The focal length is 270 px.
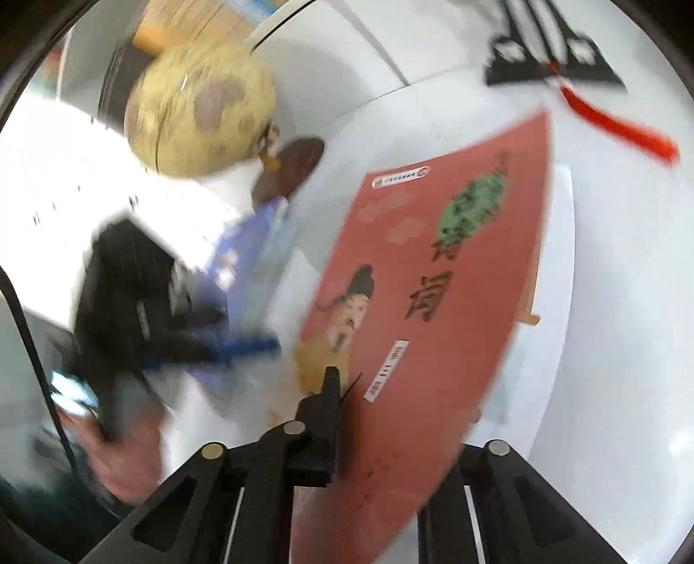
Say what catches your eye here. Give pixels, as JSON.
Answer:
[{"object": "globe", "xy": [199, 109]}, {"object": "red book", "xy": [433, 304]}]

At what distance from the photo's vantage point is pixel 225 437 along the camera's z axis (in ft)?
0.848

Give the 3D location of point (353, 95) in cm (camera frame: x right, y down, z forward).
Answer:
(0.5, -32.1, 31.1)

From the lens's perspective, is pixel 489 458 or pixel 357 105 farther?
pixel 357 105

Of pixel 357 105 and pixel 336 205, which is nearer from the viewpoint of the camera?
pixel 336 205

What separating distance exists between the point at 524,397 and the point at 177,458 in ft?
1.572

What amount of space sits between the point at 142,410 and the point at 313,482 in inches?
5.74

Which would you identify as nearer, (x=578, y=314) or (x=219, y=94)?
(x=578, y=314)

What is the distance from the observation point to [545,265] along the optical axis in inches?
5.28

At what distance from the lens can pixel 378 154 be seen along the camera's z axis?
0.275m

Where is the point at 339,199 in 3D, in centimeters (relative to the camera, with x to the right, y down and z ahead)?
(-1.2, -12.0, 28.0)

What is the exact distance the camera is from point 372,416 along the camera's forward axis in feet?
0.290

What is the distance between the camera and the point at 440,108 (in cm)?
24.4

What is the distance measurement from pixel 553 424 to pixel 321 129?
0.488 metres

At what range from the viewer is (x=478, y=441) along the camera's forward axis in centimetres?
12.7

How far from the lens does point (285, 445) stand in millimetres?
70

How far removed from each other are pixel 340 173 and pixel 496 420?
30.6 cm

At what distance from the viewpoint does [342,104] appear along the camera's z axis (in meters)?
0.330
